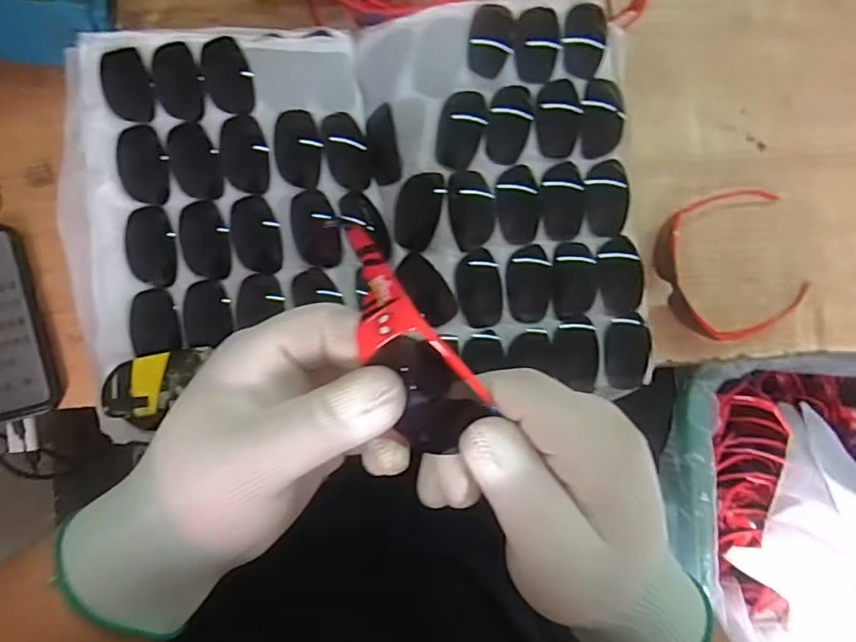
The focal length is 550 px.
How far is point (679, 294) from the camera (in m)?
0.492
